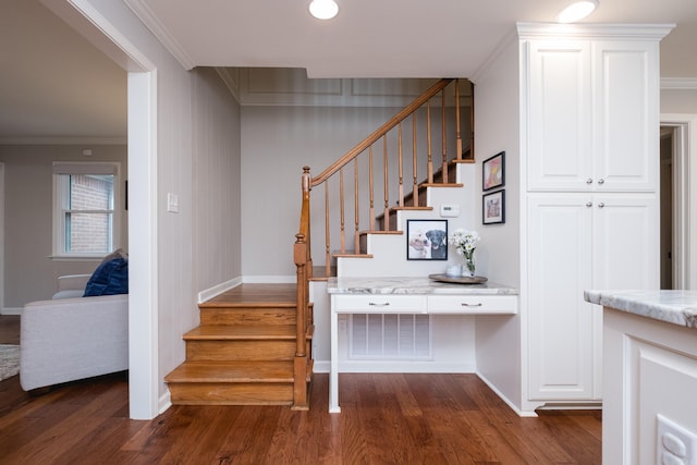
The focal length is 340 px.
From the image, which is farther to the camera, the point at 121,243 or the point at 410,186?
the point at 121,243

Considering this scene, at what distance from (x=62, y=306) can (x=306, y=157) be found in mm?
2605

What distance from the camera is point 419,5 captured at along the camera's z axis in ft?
6.39

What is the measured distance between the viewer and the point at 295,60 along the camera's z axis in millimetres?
2566

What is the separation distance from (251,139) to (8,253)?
13.2 feet

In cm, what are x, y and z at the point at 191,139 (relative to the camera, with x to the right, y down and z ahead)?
(-122, -71, 264)

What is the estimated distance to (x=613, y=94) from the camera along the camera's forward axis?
217 cm

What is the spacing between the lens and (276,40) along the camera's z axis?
7.57 feet

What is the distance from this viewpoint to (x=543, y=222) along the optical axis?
2148 millimetres

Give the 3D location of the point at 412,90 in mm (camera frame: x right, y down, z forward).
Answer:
(736, -1637, 3955)

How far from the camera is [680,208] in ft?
9.45

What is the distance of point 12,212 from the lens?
484cm

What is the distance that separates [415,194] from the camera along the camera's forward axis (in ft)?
9.25

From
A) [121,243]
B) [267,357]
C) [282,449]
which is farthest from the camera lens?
[121,243]

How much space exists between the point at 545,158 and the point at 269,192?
283cm

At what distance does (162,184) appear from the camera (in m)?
2.22

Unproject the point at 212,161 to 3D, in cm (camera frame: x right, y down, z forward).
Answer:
(-122, -64, 309)

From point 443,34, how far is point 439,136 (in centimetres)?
180

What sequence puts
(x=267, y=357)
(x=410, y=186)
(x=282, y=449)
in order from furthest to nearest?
(x=410, y=186)
(x=267, y=357)
(x=282, y=449)

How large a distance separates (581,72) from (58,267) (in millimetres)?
6389

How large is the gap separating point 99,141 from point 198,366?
13.8ft

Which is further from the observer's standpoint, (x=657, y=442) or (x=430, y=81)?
(x=430, y=81)

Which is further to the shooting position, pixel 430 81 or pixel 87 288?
pixel 430 81
